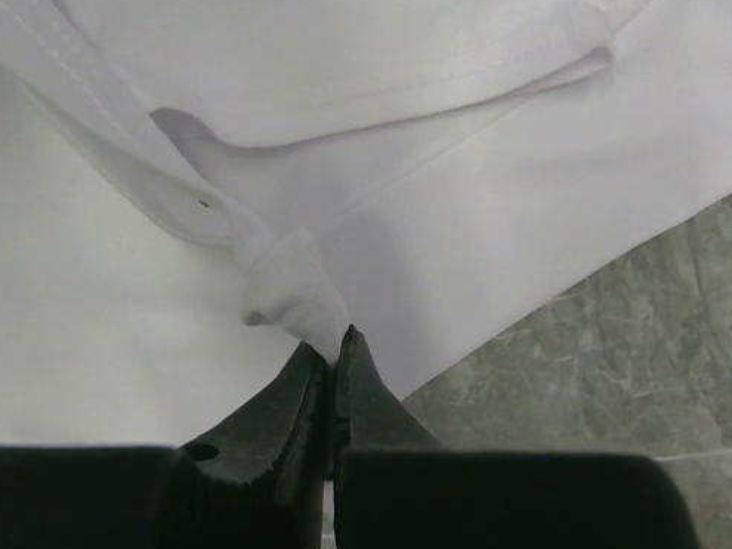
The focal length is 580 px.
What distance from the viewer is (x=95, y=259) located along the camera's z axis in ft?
0.57

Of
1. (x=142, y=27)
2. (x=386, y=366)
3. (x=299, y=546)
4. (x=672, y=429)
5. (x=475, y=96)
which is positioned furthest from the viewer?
(x=672, y=429)

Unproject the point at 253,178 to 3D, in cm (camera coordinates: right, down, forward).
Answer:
(-3.5, -2.9, 17.8)

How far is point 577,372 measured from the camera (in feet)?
0.71

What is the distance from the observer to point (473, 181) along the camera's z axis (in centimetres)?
18.8

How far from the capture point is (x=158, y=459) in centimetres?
3.3

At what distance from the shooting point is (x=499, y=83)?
0.18 m

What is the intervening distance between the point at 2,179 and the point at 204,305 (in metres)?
0.07

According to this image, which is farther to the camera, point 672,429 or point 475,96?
point 672,429

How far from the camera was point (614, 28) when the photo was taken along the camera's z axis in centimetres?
17.8

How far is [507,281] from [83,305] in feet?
0.46

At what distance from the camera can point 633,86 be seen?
0.605ft

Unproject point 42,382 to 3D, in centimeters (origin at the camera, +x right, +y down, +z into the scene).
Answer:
(-10.4, 3.5, 18.4)

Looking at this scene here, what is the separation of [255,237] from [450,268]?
0.218 feet

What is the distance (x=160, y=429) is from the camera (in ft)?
0.64

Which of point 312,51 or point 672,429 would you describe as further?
point 672,429

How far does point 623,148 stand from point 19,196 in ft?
0.61

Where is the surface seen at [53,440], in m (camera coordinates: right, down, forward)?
(-0.104, 0.055, 0.190)

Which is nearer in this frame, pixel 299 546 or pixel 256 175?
pixel 299 546

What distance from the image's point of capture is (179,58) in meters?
0.16

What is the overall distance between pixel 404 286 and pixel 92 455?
0.546ft

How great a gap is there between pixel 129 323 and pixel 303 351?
0.275 feet

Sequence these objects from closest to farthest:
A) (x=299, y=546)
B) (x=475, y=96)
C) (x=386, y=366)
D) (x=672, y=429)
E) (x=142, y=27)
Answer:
1. (x=299, y=546)
2. (x=142, y=27)
3. (x=475, y=96)
4. (x=386, y=366)
5. (x=672, y=429)
